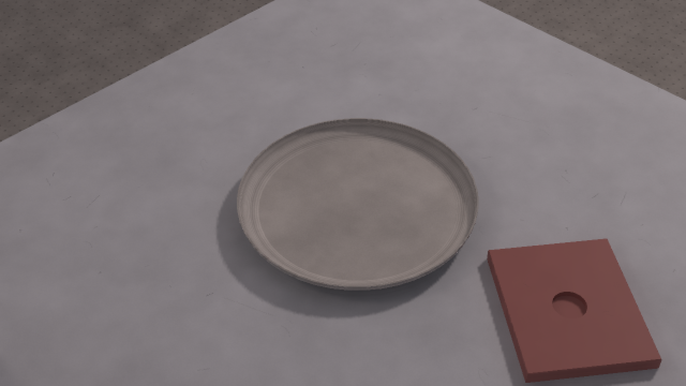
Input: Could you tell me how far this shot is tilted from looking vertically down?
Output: ~46 deg
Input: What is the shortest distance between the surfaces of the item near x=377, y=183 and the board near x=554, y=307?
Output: ~1.6 cm
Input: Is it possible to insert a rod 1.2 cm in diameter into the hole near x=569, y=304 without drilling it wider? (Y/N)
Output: Y
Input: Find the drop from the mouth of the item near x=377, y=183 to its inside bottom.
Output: ~1.1 cm
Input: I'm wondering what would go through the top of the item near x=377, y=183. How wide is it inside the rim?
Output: ~16.9 cm
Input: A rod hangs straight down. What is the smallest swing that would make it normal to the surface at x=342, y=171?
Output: ~0 deg
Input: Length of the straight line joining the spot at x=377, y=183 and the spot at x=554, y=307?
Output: ~16.1 cm
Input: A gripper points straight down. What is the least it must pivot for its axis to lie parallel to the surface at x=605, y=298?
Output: ~90 deg
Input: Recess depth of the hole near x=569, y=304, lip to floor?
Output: ~0.4 cm
